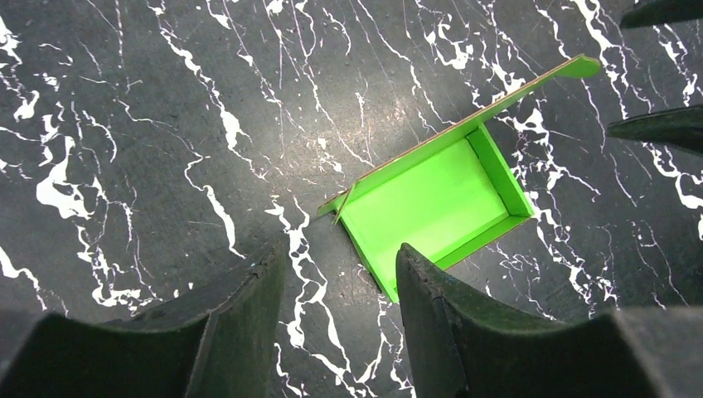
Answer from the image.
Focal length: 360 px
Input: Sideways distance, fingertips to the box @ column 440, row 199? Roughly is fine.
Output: Right by 0.08 m
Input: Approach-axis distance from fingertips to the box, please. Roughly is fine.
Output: Approx. 0.10 m
